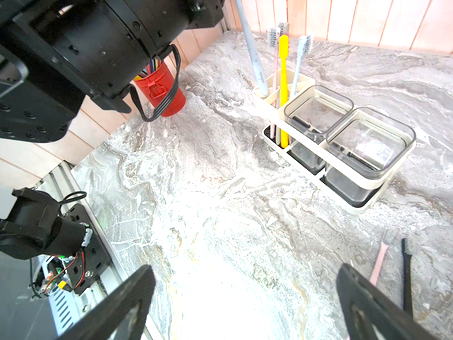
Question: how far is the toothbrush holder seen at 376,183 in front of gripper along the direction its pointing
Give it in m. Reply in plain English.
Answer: 0.13 metres along the approach axis.

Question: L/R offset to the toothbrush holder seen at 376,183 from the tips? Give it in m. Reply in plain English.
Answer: Probably 0.15 metres to the right.

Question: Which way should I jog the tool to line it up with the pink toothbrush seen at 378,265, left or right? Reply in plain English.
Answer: The answer is right.

